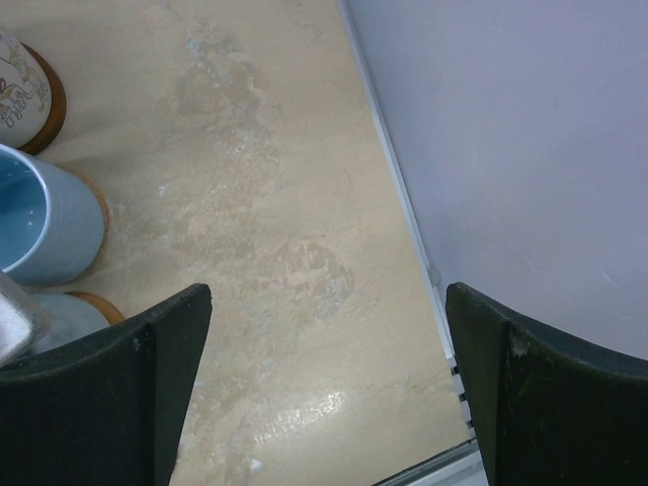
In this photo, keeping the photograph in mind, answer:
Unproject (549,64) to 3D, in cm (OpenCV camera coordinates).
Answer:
(13.6, -11.4, 24.4)

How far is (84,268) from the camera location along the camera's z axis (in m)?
0.33

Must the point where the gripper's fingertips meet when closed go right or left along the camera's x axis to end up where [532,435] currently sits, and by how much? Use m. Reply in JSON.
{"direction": "right", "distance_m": 0.046}

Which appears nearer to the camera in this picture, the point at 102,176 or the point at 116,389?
the point at 116,389

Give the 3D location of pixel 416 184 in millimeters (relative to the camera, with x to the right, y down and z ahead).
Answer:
(89, -66, 414)

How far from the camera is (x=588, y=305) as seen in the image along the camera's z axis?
26.9cm

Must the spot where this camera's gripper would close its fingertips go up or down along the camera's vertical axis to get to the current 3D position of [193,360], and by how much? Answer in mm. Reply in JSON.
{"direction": "down", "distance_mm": 22}

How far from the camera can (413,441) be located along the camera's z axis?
388 millimetres

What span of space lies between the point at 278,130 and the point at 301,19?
0.12 meters

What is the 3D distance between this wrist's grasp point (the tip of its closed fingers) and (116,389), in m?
0.08

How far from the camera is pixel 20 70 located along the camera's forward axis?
0.28 metres

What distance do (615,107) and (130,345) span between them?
0.843 feet

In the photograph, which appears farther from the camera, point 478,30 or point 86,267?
point 86,267

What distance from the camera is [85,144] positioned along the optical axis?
1.131ft

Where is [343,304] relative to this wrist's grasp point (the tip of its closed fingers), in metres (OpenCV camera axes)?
(0.014, 0.038, 0.235)

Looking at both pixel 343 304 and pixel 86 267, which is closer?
pixel 86 267

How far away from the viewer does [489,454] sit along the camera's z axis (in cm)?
11.0

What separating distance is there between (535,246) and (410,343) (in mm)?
157

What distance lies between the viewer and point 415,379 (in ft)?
1.30

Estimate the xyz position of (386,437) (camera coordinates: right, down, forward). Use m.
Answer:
(0.054, 0.183, 0.382)

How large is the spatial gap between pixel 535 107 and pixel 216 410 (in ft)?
1.14

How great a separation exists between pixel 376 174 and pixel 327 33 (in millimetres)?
154

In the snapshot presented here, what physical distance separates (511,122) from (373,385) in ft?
0.86

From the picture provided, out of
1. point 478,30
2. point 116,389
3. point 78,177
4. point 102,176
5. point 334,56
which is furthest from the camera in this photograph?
point 334,56

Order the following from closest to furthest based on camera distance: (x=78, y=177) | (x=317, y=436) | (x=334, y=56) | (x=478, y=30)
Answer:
(x=478, y=30) < (x=78, y=177) < (x=317, y=436) < (x=334, y=56)

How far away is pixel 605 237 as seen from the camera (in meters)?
0.24

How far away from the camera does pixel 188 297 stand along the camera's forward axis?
5.05 inches
